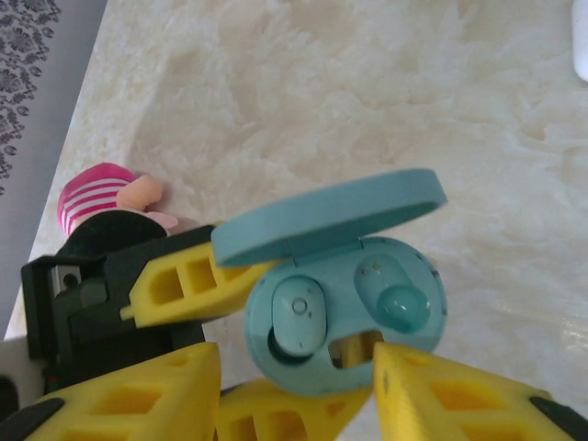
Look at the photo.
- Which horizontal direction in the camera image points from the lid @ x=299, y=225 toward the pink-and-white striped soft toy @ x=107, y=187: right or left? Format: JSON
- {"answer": "left"}
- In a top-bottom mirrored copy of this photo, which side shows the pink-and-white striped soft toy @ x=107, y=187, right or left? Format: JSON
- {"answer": "left"}
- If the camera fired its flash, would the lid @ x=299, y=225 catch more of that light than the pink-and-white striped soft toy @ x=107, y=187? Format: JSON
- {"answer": "yes"}
